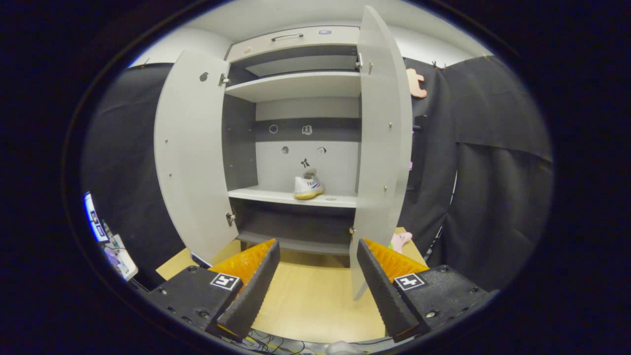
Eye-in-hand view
Find the distance between the spot at 429,177 and the camera. Answer in mm.

860

Which has more distance from the camera: the spot at 417,143 or the spot at 393,202?

spot at 417,143

what depth is the spot at 311,255 at
Answer in mm.

617

how far away is the spot at 306,280 from the camera in this shot
Answer in mm.

468

